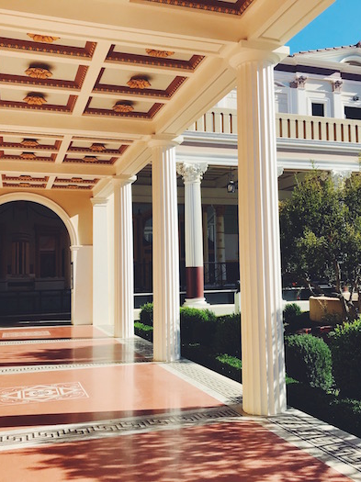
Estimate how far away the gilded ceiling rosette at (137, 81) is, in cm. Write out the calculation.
Edge pixels: (127, 81), (151, 83)
True span ≈ 31.5 cm
Span in the image = √((151 − 127)² + (83 − 81)²) = 24 px
Focal length ≈ 560 px
Distance from the camera = focal length × true span ÷ span in the image = 560 × 31.5 ÷ 24 = 735.0 cm
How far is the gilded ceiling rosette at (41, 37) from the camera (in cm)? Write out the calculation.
Edge pixels: (27, 34), (59, 38)
True span ≈ 34.4 cm
Span in the image = √((59 − 27)² + (38 − 34)²) = 32 px
Distance from the camera = focal length × true span ÷ span in the image = 560 × 34.4 ÷ 32 = 602.0 cm
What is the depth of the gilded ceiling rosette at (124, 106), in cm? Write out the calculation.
Edge pixels: (112, 107), (134, 107)
True span ≈ 33.7 cm
Span in the image = 134 − 112 = 22 px
Distance from the camera = focal length × true span ÷ span in the image = 560 × 33.7 ÷ 22 = 857.8 cm
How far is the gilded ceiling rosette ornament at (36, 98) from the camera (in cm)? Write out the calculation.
Edge pixels: (23, 99), (46, 100)
True span ≈ 34.4 cm
Span in the image = √((46 − 23)² + (100 − 99)²) = 23 px
Distance from the camera = focal length × true span ÷ span in the image = 560 × 34.4 ÷ 23 = 837.6 cm
